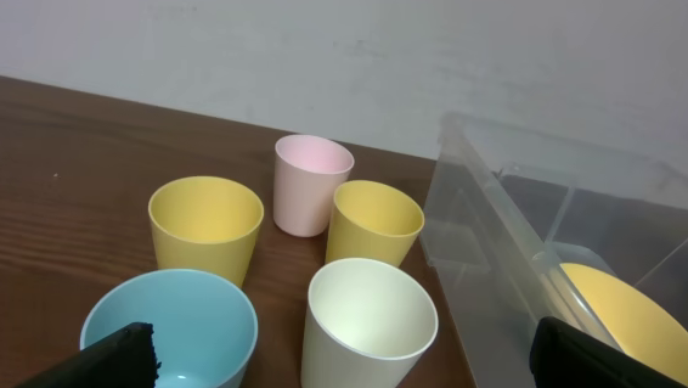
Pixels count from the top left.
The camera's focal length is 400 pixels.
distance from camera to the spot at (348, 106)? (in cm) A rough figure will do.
58 cm
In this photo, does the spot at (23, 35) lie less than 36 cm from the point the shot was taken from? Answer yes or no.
no
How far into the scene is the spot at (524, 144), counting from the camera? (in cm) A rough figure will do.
42 cm
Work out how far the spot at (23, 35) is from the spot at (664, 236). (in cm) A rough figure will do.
79 cm
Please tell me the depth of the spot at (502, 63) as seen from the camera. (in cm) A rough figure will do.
56 cm
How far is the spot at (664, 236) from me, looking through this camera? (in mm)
408 mm
